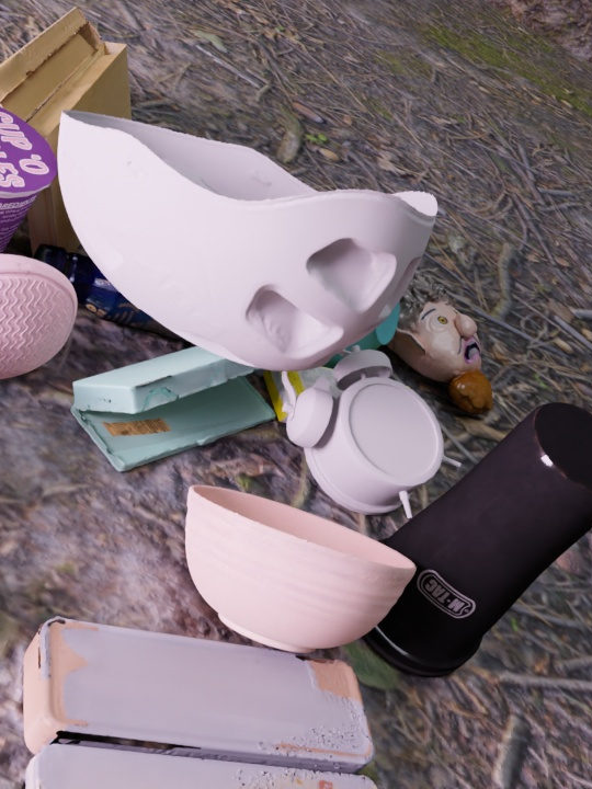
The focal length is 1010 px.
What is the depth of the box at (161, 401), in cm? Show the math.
Edge pixels: (82, 427), (254, 370)
Real size ≈ 14.2 cm
Apparent size = √((254 - 82)² + (427 - 370)²) = 181 px
Distance from the camera = focal length × real size / apparent size = 1010 × 14.2 / 181 = 79.2 cm
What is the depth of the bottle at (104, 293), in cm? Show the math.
Edge pixels: (35, 252), (178, 337)
Real size ≈ 13.8 cm
Apparent size = √((178 - 35)² + (337 - 252)²) = 166 px
Distance from the camera = focal length × real size / apparent size = 1010 × 13.8 / 166 = 84.0 cm
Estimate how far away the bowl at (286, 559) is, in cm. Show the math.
Edge pixels: (186, 498), (410, 581)
Real size ≈ 15.4 cm
Apparent size = √((410 - 186)² + (581 - 498)²) = 239 px
Distance from the camera = focal length × real size / apparent size = 1010 × 15.4 / 239 = 65.1 cm
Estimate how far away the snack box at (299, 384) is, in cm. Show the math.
Edge pixels: (261, 377), (388, 370)
Real size ≈ 11.2 cm
Apparent size = √((388 - 261)² + (377 - 370)²) = 127 px
Distance from the camera = focal length × real size / apparent size = 1010 × 11.2 / 127 = 89.1 cm
